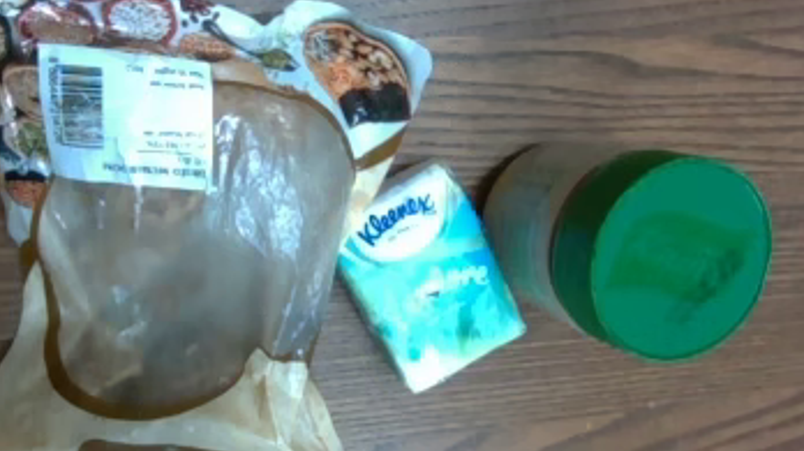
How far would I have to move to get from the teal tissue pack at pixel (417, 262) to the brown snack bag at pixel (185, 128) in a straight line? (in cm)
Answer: 9.9 centimeters
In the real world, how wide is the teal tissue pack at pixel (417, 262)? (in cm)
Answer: 5.3 centimeters
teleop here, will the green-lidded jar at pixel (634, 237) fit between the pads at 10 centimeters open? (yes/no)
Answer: yes
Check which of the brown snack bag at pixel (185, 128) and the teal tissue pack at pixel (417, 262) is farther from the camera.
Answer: the teal tissue pack
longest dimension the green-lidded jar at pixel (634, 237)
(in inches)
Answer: 3.7 inches
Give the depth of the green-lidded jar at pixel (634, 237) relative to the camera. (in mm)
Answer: 230 millimeters
